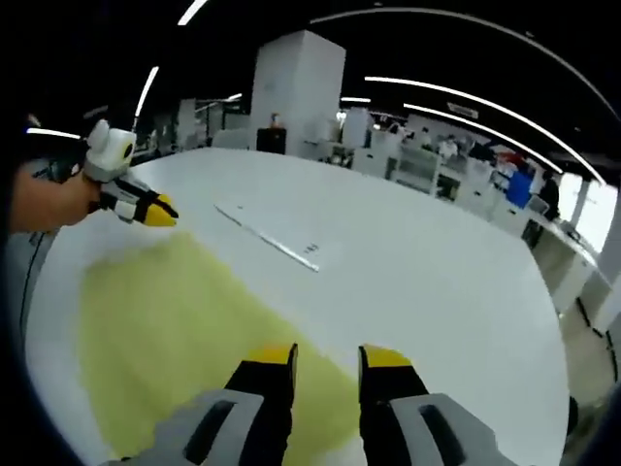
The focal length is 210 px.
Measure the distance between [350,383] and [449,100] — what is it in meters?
6.517

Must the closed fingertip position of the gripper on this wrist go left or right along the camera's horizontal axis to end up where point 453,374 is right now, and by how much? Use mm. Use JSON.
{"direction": "right", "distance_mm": 115}

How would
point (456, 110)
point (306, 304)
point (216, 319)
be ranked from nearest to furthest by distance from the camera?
point (216, 319)
point (306, 304)
point (456, 110)

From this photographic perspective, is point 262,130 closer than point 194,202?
No

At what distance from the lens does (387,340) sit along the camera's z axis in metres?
0.176

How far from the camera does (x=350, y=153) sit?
7.119 feet

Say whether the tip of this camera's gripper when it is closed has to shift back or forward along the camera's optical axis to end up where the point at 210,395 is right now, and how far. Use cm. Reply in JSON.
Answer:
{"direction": "back", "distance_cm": 7.7}

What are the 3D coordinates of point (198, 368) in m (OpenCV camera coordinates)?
(-0.100, 0.097, 0.125)

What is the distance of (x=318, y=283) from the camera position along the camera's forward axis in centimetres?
23.6

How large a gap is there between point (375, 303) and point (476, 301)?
0.522ft

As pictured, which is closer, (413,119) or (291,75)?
(291,75)

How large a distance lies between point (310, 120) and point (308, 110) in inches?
6.77

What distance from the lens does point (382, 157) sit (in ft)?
6.230

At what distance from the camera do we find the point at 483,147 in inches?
146.06

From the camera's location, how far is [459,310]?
21.0 cm

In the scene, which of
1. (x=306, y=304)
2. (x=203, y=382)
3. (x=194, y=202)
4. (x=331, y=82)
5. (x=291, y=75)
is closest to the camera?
(x=203, y=382)

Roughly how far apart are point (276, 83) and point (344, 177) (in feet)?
8.805

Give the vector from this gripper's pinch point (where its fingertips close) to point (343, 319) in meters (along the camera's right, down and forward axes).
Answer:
(0.011, 0.014, 0.067)

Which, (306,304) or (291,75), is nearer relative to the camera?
(306,304)

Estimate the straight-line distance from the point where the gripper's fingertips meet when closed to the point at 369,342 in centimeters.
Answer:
6.5

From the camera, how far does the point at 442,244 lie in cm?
34.9

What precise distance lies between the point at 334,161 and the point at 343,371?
2806mm

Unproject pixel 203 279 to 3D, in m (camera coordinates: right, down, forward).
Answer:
(-0.139, 0.035, 0.213)

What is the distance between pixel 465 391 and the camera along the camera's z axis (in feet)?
0.394

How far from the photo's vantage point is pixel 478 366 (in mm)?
140

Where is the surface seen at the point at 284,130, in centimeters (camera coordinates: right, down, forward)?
(-48.1, -157.6, 237.2)

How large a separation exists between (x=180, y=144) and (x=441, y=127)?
7107mm
